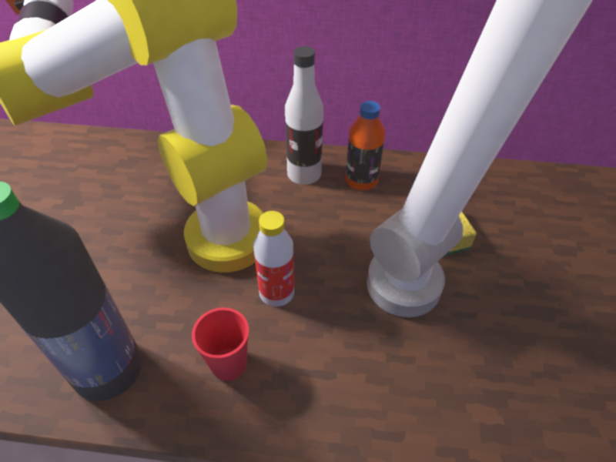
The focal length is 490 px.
the spot at pixel <378, 240> z-depth	622 mm.
Euclidean the spot at pixel <333, 82>–the cup seen at <222, 339>	749 mm.
the bottle seen at <365, 148> depth (from camera)	780 mm.
nearer the camera, the spot at pixel <333, 82> or the spot at pixel <478, 296>	The spot at pixel <478, 296>.
the cup seen at <222, 339> range from camera	633 mm.
farther item, the spot at pixel <494, 55> vs the spot at pixel <525, 215>	The spot at pixel <525, 215>.
